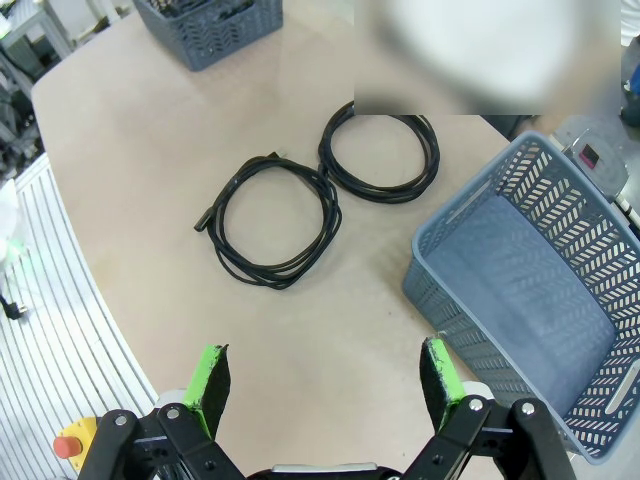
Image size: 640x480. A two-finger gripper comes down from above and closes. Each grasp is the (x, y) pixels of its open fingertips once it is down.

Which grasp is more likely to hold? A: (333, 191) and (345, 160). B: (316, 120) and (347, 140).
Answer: B

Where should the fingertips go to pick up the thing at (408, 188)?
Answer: [[420, 154], [444, 160]]

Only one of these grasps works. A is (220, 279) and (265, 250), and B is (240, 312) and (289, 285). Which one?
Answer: A

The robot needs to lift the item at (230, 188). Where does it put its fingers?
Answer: [[307, 239], [334, 256]]

